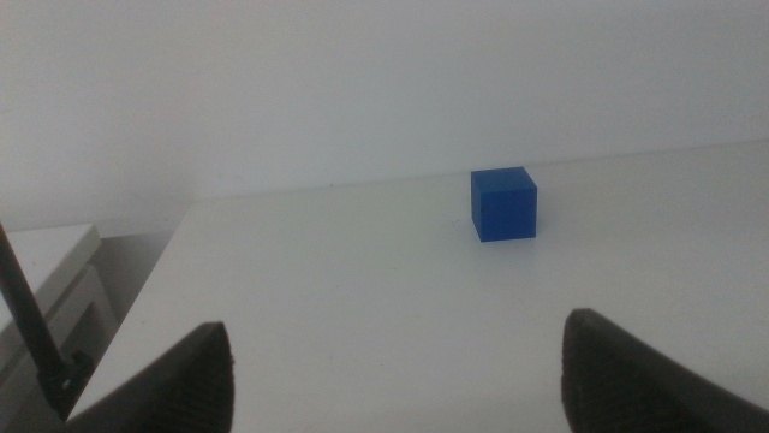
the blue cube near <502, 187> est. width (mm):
55
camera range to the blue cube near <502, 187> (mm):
482
